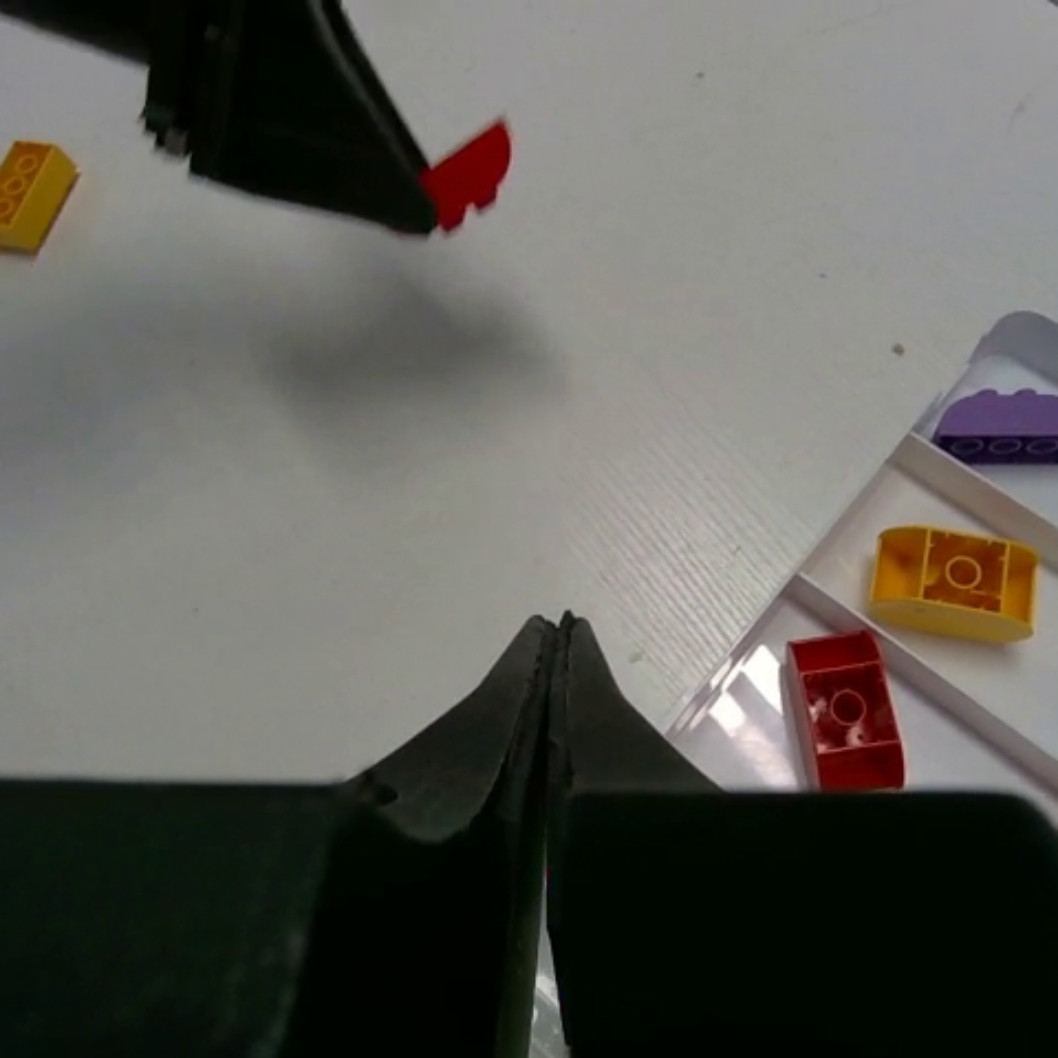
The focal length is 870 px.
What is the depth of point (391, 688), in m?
0.399
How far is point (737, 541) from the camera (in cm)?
39.9
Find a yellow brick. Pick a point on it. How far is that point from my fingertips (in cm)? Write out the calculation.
Where the fingertips would meet: at (559, 638), depth ≈ 14.9 cm
Yellow brick: at (29, 188), depth ≈ 51.1 cm
Ahead = object depth - fingertip depth = 51.1 - 14.9 = 36.2 cm
Right of the fingertips ≈ -33.2 cm
Down from the fingertips ≈ -22.8 cm
Total distance = sqrt(ahead^2 + right^2 + down^2) = sqrt(36.2^2 + (-33.2)^2 + (-22.8)^2) = 54.2 cm
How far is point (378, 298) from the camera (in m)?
0.473
